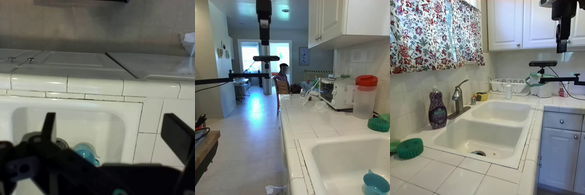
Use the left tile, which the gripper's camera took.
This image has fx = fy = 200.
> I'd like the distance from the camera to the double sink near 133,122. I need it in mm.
Approx. 607 mm.
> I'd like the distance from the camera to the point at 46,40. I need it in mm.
Approx. 1160 mm.
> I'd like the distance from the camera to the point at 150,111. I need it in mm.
Approx. 600 mm.
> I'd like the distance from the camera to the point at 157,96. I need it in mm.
Approx. 588 mm.
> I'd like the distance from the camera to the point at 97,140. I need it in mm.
Approx. 830 mm.
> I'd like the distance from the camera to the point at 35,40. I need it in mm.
Approx. 1154 mm.
